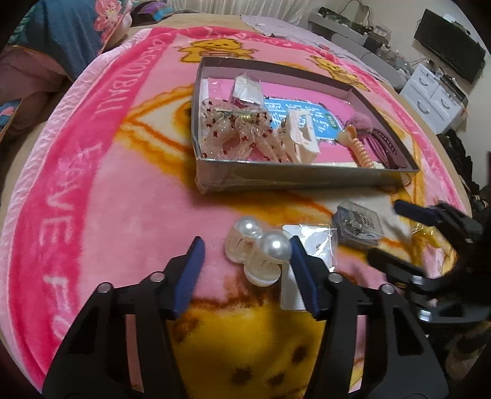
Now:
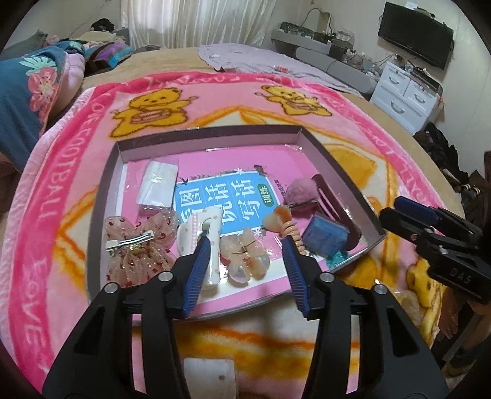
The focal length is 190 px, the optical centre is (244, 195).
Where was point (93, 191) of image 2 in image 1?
[171, 92]
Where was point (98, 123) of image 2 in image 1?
[162, 53]
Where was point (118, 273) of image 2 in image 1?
[230, 131]
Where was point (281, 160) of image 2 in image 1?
[337, 106]
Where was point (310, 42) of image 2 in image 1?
[347, 30]
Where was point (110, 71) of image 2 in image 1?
[155, 24]
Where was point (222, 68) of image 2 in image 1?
[272, 34]
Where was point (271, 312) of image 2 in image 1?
[348, 198]
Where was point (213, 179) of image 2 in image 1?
[290, 101]
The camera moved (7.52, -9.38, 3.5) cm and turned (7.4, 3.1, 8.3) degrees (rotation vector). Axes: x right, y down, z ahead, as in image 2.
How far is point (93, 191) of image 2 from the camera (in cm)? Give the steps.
Match in image 1: (171, 92)
Lens distortion: too large to triangulate
Depth by eye ≈ 20.1 cm
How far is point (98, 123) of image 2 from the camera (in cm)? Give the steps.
Match in image 1: (162, 53)
Lens distortion: too large to triangulate
Depth by eye ≈ 29.9 cm
